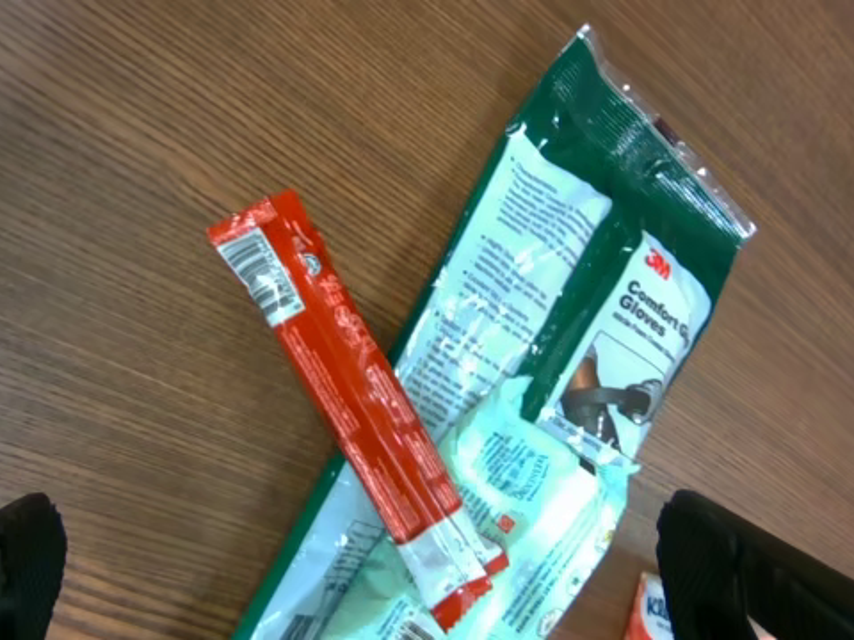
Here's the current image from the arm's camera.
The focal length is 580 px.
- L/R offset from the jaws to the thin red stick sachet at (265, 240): 3.2 centimeters left
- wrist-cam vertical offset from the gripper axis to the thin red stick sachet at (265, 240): 1.2 centimeters up
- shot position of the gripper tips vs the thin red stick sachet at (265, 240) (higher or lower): lower
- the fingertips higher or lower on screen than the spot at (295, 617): higher
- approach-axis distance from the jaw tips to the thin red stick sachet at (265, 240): 11.1 centimeters
